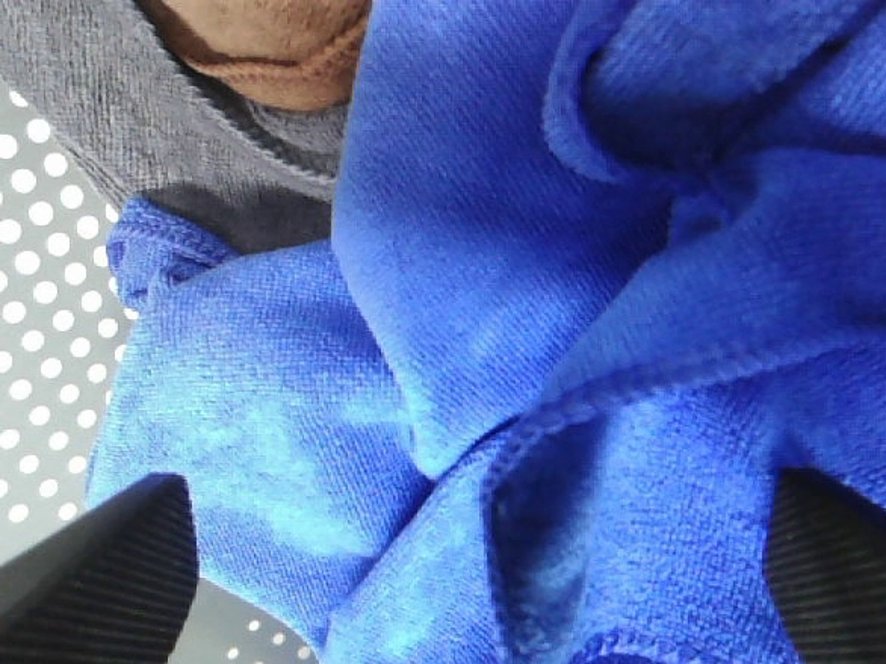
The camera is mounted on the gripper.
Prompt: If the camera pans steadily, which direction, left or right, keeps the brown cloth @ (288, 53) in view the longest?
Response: left

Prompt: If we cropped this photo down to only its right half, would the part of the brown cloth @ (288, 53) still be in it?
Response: no

